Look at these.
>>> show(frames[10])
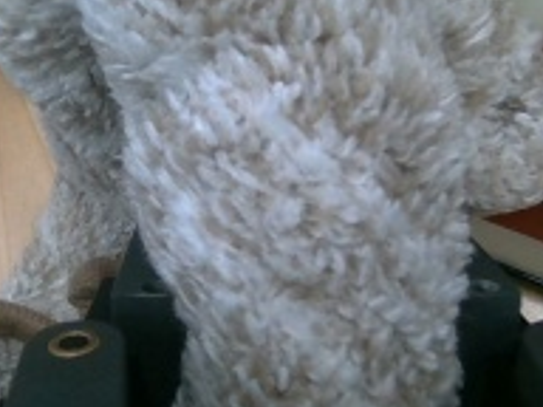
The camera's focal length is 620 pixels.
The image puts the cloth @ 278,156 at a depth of 7.0 centimeters.
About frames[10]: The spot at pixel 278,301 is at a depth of 7.0 centimeters.
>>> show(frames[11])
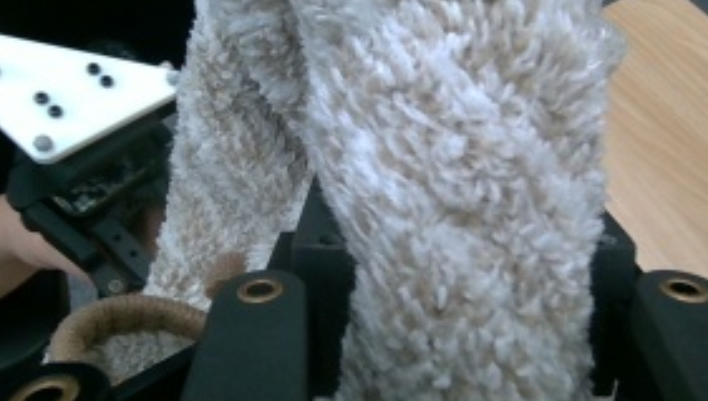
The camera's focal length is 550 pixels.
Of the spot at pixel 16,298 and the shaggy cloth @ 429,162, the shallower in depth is the shaggy cloth @ 429,162.
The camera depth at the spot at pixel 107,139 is 22.3 centimeters.
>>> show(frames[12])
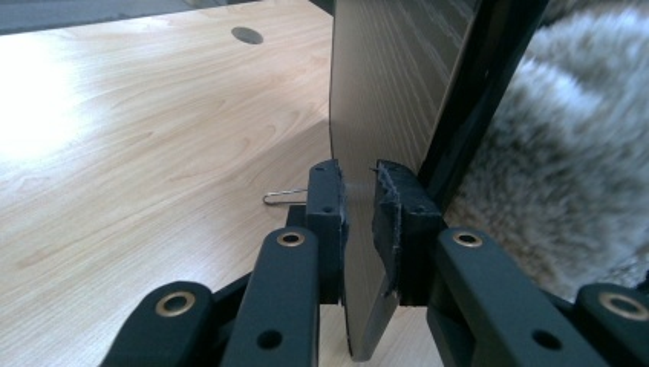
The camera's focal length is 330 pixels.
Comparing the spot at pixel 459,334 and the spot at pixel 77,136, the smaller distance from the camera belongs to the spot at pixel 459,334.
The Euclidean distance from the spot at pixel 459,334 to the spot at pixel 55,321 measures 24.1 centimeters.
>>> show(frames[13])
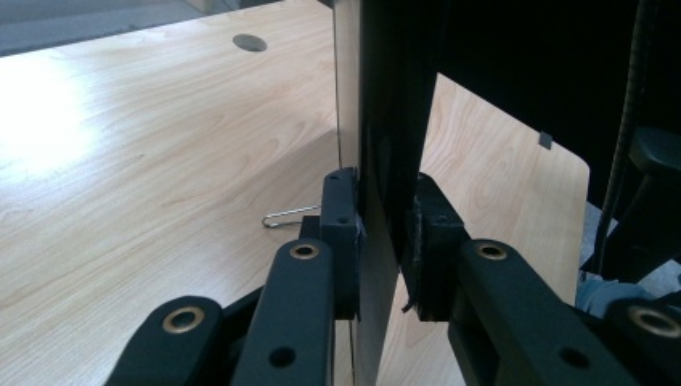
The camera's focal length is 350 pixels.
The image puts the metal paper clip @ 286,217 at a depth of 31.9 centimeters.
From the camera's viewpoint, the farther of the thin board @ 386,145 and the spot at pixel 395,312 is the spot at pixel 395,312.
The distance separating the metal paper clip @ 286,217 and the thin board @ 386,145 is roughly 25.3 centimeters.
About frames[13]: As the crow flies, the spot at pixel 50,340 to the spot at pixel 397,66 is 26.0 centimeters.
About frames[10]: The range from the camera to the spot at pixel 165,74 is 7.5 centimeters.
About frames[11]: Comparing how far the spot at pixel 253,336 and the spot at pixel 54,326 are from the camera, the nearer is the spot at pixel 253,336.
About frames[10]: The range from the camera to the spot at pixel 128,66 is 7.7 centimeters.
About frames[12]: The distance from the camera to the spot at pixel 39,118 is 28.9 centimeters.
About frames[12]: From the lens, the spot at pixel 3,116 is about 27.8 centimeters away.
